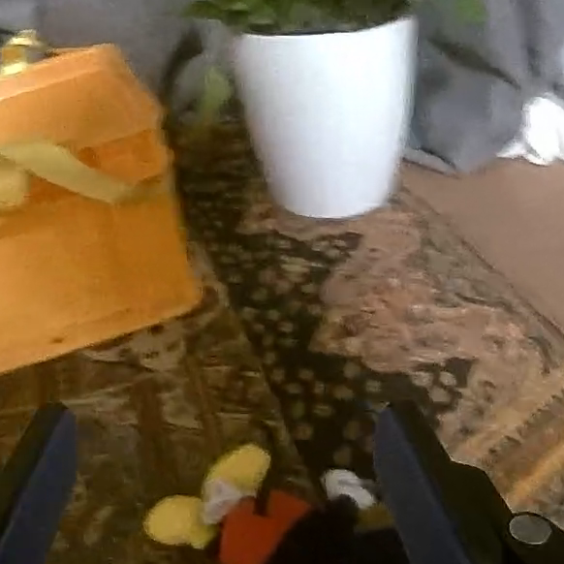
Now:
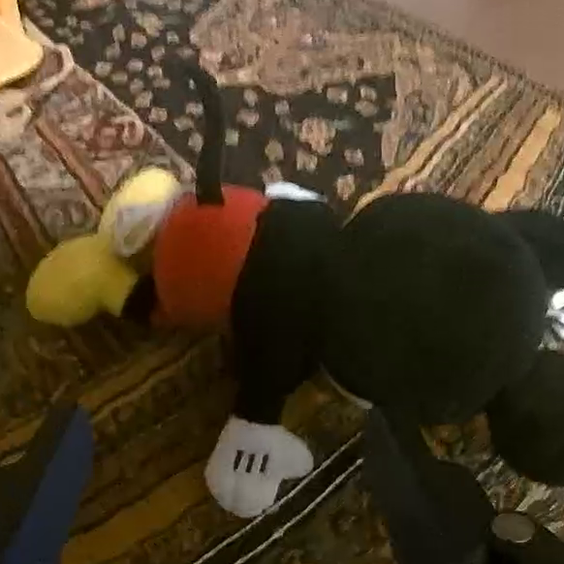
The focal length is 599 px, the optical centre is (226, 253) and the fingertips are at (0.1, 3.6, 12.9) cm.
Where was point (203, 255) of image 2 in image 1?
[250, 540]
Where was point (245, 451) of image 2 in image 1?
out of view
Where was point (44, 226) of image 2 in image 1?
[172, 460]
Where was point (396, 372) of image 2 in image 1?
out of view
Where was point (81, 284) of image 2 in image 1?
[177, 531]
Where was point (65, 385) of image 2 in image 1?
out of view
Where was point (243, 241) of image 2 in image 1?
[274, 542]
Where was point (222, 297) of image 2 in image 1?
out of view
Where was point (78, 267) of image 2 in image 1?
[179, 518]
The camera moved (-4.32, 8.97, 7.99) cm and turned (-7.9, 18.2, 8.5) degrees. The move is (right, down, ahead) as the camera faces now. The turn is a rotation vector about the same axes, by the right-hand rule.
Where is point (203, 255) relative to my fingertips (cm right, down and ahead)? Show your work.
Match in image 1: (250, 540)
Lens distortion: too large to triangulate
Estimated depth ≈ 15.0 cm
Right of the camera = (x - centre x) · depth / focal length = (203 - 226) · 15.0 / 599 = -0.6 cm
Down from the camera = (y - centre y) · depth / focal length = (255 - 253) · 15.0 / 599 = 0.1 cm
Offset = (right, down, depth) - fingertips = (-0.6, 0.1, 15.0) - (0.1, 3.6, 12.9) = (-0.7, -3.5, 2.1) cm
Between the fingers? no
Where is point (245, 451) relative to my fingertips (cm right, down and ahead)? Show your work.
Match in image 1: out of view, so can't triangulate
Estimated depth ≈ 14.0 cm
Right of the camera ≈ 0.5 cm
Down from the camera ≈ 4.8 cm
Offset = (right, down, depth) - fingertips = (0.5, 4.8, 14.0) - (0.1, 3.6, 12.9) = (0.4, 1.2, 1.1) cm
Between the fingers? maybe
